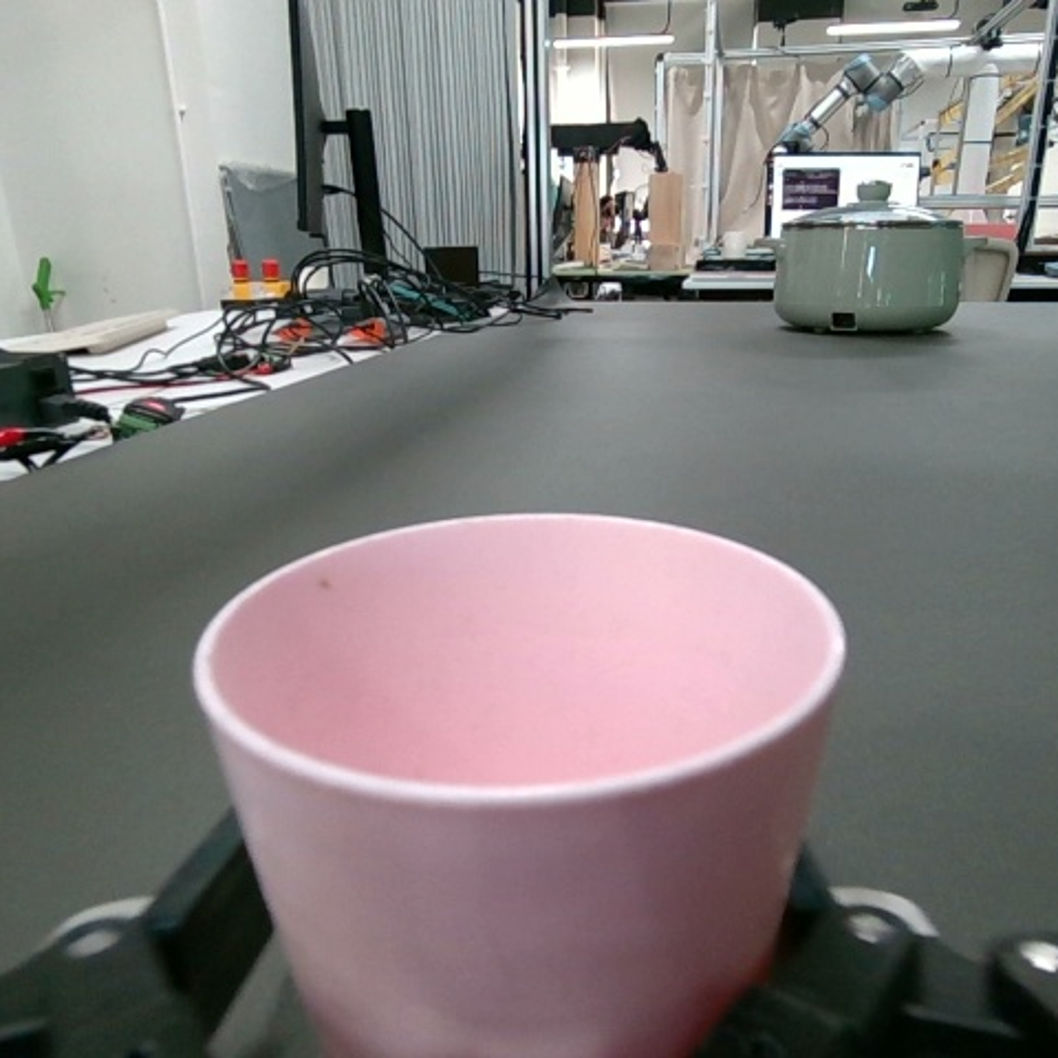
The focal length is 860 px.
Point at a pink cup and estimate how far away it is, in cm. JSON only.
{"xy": [521, 739], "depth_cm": 14.4}
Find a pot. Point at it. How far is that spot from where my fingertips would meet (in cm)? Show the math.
Where the fingertips would meet: pixel (515, 861), depth ~ 16.4 cm
Pot: pixel (867, 265), depth ~ 107.7 cm
Forward = object depth - fingertip depth = 107.7 - 16.4 = 91.3 cm
Right of the fingertips ~ 38.8 cm
Down from the fingertips ~ -40.8 cm
Straight-line distance = sqrt(forward**2 + right**2 + down**2) = sqrt(91.3**2 + 38.8**2 + (-40.8)**2) = 107.3 cm
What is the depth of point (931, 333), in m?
1.142
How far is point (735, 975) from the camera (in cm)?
10.2
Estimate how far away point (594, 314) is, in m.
1.489
